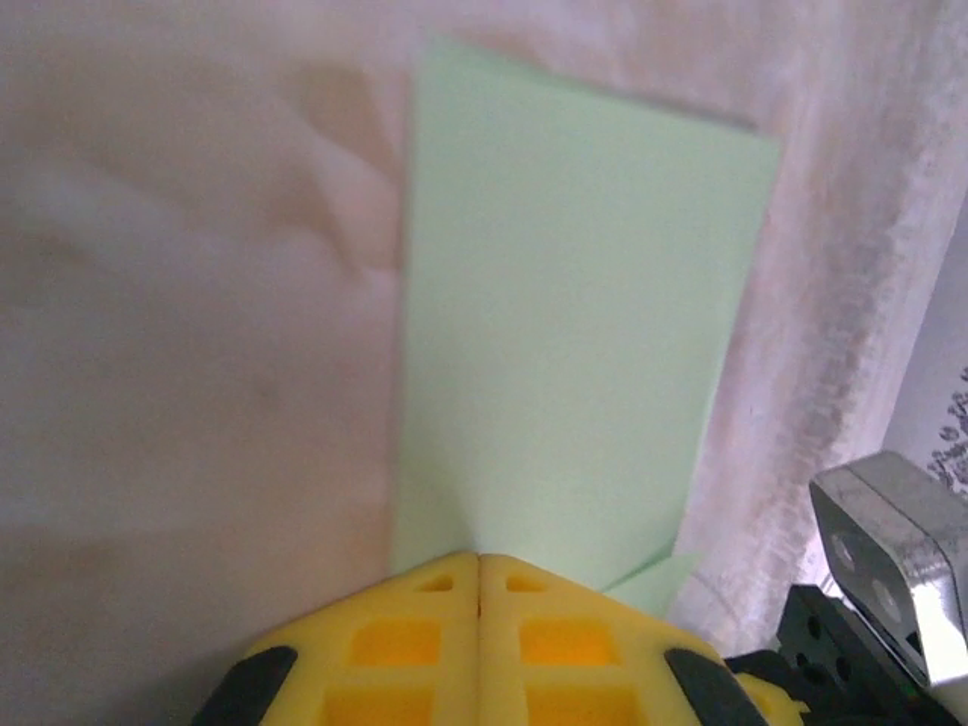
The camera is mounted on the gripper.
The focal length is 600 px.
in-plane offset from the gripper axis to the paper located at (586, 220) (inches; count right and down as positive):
(0.6, -2.1)
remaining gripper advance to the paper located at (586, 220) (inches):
0.9
